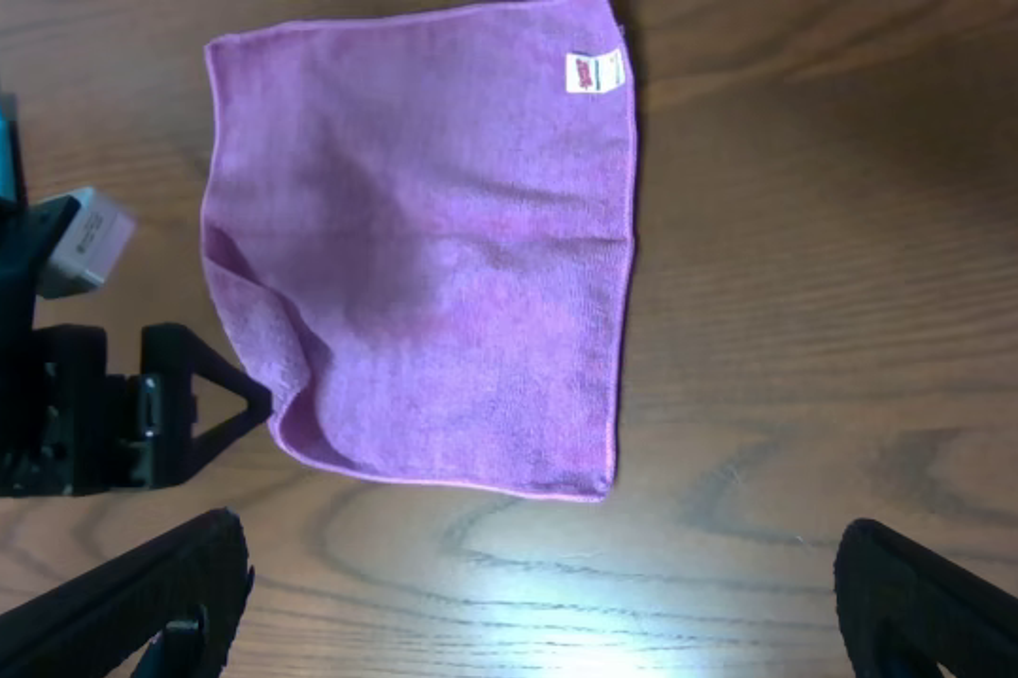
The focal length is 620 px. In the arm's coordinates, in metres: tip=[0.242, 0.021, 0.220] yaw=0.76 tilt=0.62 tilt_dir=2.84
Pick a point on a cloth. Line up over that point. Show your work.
Cloth: at (418, 233)
Going straight down, the gripper lands at: (686, 452)
Gap right in the picture ≈ -0.157 m
Gap up in the picture ≈ 0.128 m
Picture right, in the arm's axes = (cos(yaw), sin(yaw)) = (cos(0.76), sin(0.76)) = (0.725, 0.689)
Picture up, in the arm's axes = (-sin(yaw), cos(yaw)) = (-0.689, 0.725)
Move = gap right × picture right + gap up × picture up = -0.157 × (0.725, 0.689) + 0.128 × (-0.689, 0.725) = (-0.202, -0.015) m
Goal = tip + move = (0.242, 0.021) + (-0.202, -0.015) = (0.040, 0.006) m
Distance to move = √((-0.202)² + (-0.015)²) = 0.203 m
Lined up before the move (within 0.02 m)? 0.203 ≥ 0.02, so no
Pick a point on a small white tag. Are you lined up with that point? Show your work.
Small white tag: at (593, 72)
Going straight down, the gripper lands at: (686, 452)
Gap right in the picture ≈ -0.046 m
Gap up in the picture ≈ 0.210 m
Picture right, in the arm's axes = (cos(yaw), sin(yaw)) = (cos(0.76), sin(0.76)) = (0.725, 0.689)
Picture up, in the arm's axes = (-sin(yaw), cos(yaw)) = (-0.689, 0.725)
Move = gap right × picture right + gap up × picture up = -0.046 × (0.725, 0.689) + 0.210 × (-0.689, 0.725) = (-0.178, 0.121) m
Goal = tip + move = (0.242, 0.021) + (-0.178, 0.121) = (0.064, 0.142) m
Distance to move = √((-0.178)² + 0.121²) = 0.215 m
Lined up (within 0.02 m)? 0.215 ≥ 0.02, so no
